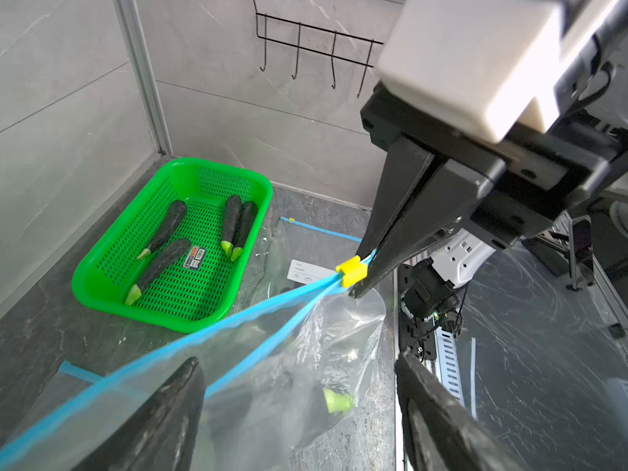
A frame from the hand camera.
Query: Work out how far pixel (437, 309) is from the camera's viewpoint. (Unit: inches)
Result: Approx. 19.9 inches
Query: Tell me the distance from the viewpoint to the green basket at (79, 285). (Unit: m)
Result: Approx. 0.405 meters
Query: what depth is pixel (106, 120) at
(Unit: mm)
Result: Approx. 593 millimeters
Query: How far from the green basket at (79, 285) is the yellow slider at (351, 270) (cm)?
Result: Approx. 48.5 centimeters
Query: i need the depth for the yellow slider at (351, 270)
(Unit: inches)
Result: Approx. 5.2 inches
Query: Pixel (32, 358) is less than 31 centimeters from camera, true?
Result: Nope
